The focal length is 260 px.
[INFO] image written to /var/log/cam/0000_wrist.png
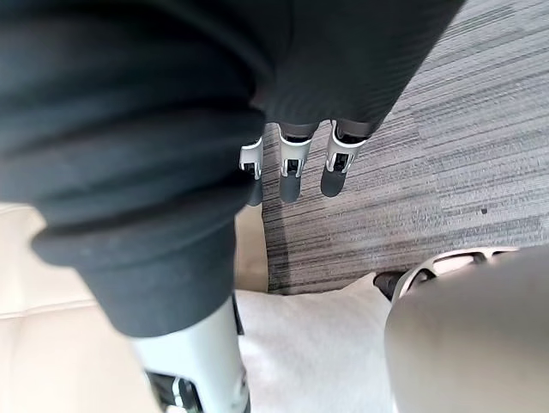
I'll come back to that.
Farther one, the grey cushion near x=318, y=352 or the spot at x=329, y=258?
spot at x=329, y=258
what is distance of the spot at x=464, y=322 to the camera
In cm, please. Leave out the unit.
13.0
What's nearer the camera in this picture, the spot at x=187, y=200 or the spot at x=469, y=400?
spot at x=187, y=200
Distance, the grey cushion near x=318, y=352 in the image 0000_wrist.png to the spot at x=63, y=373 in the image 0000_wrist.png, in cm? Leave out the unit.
32.6
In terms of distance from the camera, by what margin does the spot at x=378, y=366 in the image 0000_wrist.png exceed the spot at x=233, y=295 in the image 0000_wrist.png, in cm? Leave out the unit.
30.2
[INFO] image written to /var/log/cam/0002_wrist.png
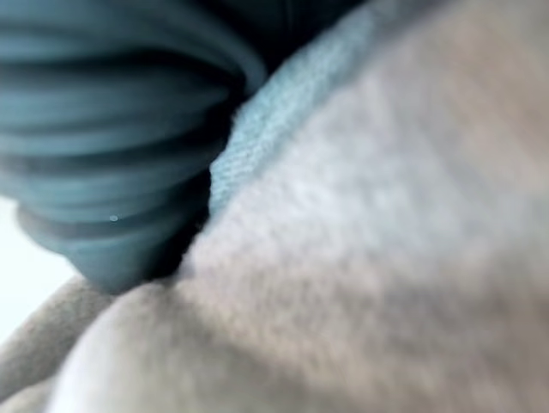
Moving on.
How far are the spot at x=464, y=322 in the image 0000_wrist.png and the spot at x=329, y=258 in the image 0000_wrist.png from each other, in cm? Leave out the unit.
46.3
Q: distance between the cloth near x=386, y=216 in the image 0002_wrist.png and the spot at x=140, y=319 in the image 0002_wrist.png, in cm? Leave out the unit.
5.2
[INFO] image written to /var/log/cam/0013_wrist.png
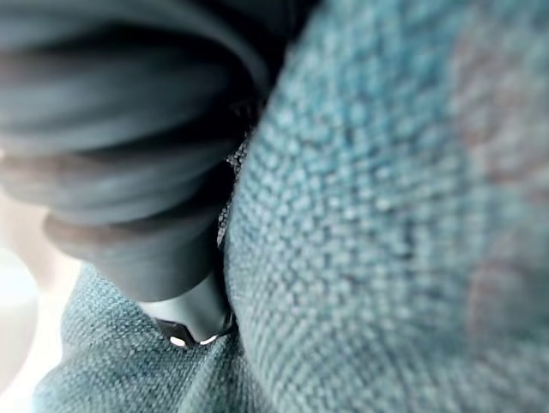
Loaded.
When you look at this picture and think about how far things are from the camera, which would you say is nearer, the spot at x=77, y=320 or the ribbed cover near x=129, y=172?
ribbed cover near x=129, y=172
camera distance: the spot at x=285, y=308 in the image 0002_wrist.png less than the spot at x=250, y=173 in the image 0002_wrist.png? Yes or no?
Yes
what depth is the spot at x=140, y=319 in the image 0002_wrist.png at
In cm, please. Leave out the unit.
5.2
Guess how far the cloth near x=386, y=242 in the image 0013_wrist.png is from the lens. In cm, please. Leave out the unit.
4.0
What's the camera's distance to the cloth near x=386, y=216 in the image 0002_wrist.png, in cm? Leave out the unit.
4.8
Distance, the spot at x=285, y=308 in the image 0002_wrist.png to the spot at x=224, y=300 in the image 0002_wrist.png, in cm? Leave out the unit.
1.4
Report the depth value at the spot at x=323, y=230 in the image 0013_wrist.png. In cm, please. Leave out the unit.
4.4
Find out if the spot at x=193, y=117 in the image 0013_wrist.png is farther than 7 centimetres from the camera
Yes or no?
No
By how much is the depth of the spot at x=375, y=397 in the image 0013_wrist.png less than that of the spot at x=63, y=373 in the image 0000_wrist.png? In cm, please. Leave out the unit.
28.0
